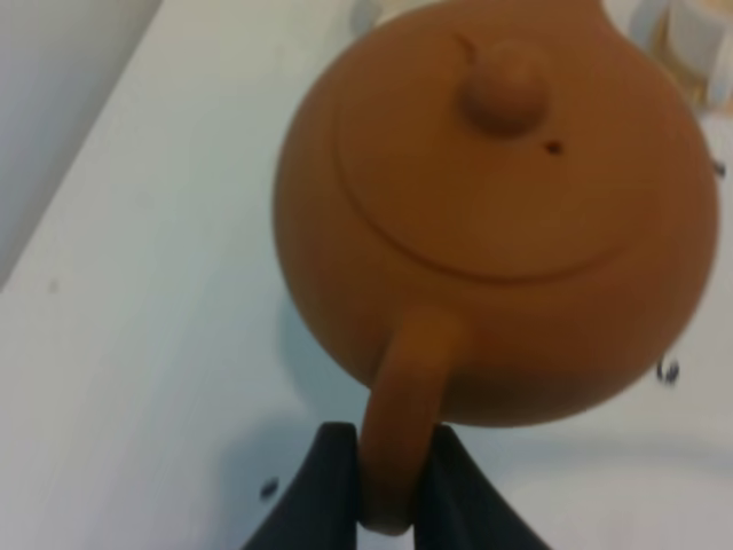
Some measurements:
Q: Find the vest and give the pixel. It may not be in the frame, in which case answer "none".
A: none
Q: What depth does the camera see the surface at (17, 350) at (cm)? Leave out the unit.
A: 36.0
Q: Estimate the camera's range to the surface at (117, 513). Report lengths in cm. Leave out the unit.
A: 30.5
